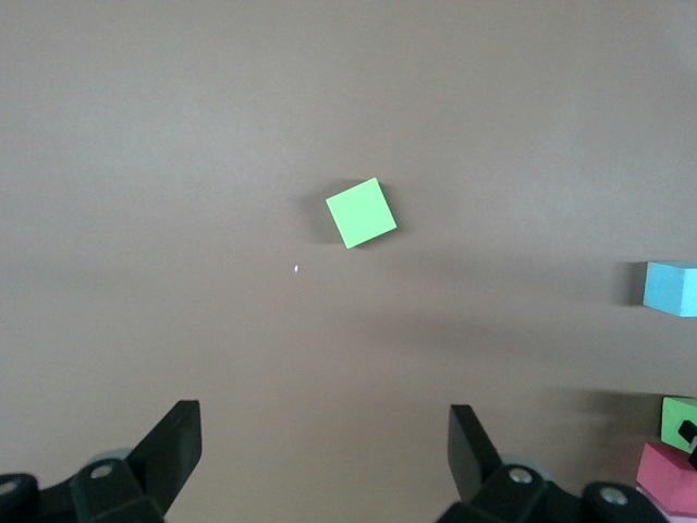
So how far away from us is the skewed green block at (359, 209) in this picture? 18.6 in, roughly.
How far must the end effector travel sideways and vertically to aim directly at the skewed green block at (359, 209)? Shift 0.7 in right and 3.8 in up.
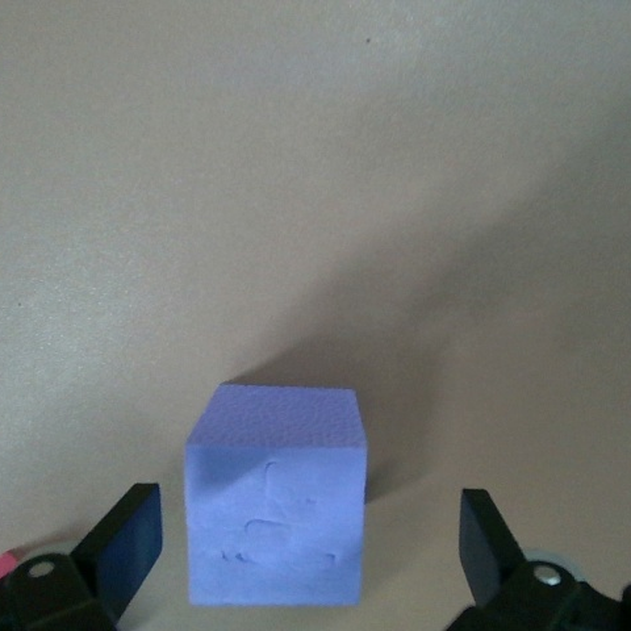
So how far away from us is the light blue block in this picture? 6.4 in, roughly.
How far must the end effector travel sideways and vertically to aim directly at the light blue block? Shift 0.5 in left and 0.8 in up.
